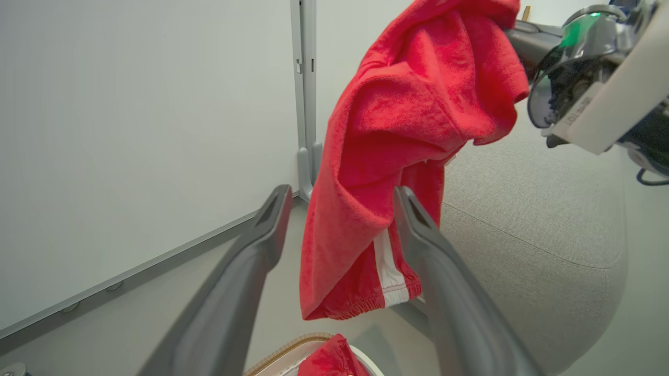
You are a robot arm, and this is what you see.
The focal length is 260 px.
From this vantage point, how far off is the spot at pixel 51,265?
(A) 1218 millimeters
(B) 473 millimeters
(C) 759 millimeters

B

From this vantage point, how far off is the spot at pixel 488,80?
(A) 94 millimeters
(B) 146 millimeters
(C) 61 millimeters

B

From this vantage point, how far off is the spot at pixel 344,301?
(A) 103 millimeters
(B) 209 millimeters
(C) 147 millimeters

B

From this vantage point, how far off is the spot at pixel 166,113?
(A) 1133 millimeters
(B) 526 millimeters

B

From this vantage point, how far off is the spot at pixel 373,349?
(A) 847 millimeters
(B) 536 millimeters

B

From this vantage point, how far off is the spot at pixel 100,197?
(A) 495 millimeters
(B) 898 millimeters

A

